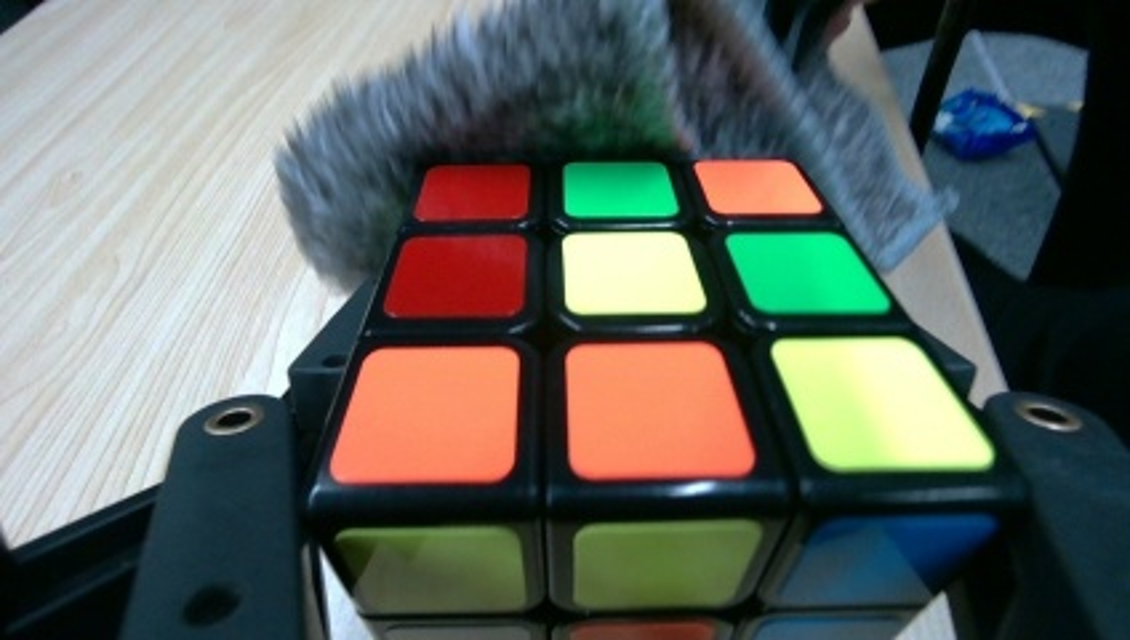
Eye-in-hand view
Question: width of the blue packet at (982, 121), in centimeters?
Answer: 16.1 cm

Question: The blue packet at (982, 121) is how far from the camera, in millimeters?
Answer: 1192 mm

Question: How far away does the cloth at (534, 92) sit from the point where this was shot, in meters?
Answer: 0.101 m

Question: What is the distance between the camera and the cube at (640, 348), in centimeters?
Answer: 7.2 cm

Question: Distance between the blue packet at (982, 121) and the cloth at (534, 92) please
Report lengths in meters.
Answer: 1.446 m

